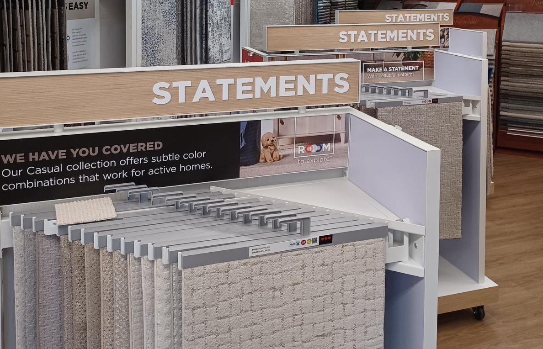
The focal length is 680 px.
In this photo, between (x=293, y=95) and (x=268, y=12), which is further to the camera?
(x=268, y=12)

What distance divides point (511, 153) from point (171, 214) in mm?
5928

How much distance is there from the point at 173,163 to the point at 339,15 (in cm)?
261

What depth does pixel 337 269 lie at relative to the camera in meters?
1.84

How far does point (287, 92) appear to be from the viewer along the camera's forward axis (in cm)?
227

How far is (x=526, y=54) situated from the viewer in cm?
677

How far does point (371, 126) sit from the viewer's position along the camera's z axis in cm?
228

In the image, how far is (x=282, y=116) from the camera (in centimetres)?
229

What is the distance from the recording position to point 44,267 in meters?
1.85

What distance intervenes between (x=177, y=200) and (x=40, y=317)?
19.2 inches

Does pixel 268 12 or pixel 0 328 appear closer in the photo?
pixel 0 328

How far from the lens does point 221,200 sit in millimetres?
2024

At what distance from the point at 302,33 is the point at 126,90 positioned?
6.49 feet

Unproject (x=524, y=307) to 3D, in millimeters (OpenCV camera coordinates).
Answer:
(1403, 738, 3757)

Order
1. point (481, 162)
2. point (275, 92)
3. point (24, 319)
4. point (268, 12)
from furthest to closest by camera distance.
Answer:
point (268, 12)
point (481, 162)
point (275, 92)
point (24, 319)

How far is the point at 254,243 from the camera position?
1.72 meters

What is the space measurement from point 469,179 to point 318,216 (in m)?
1.83

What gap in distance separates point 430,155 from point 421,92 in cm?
144

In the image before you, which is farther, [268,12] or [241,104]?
[268,12]

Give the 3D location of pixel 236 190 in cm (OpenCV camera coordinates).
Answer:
(-12, 5, 225)

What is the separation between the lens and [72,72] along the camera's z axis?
1.93 meters

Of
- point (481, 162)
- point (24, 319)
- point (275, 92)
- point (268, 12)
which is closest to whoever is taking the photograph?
point (24, 319)

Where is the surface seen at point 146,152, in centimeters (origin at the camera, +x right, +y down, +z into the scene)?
(-38, -7, 208)
